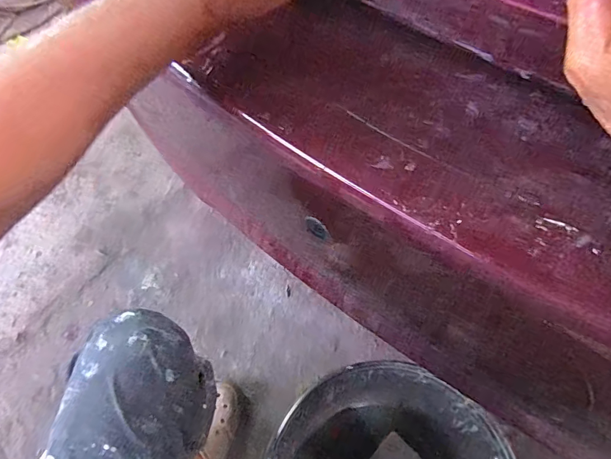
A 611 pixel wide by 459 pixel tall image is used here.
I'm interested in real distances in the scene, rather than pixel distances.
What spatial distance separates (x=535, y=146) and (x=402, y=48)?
0.377ft

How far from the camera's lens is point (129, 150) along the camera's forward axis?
114.4 centimetres

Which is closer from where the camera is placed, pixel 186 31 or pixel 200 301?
pixel 186 31

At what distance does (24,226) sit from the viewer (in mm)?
1030

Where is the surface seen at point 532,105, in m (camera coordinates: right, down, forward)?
(0.143, -0.077, 0.279)

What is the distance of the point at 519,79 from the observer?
0.940 ft

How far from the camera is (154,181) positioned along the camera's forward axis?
111.1 cm

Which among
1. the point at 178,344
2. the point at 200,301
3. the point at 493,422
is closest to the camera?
the point at 178,344

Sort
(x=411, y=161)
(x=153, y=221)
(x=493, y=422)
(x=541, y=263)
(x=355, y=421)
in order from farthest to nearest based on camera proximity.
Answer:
1. (x=153, y=221)
2. (x=355, y=421)
3. (x=493, y=422)
4. (x=411, y=161)
5. (x=541, y=263)

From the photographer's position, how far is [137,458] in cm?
41.9

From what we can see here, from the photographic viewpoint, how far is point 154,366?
431 millimetres

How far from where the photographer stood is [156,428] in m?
0.43

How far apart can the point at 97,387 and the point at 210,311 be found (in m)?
0.53

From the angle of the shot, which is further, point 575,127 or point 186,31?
point 186,31

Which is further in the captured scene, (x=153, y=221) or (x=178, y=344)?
(x=153, y=221)

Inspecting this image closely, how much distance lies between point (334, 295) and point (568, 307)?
0.799 feet

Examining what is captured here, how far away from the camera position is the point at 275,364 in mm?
867

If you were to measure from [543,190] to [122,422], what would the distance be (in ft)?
1.36

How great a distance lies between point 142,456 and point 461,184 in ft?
1.30

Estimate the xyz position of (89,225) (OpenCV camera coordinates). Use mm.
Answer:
(-520, -8, 1043)

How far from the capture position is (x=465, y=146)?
0.913 ft

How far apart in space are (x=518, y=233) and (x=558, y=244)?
0.02 m

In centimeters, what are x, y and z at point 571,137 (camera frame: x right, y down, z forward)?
(15.9, -5.4, 26.4)
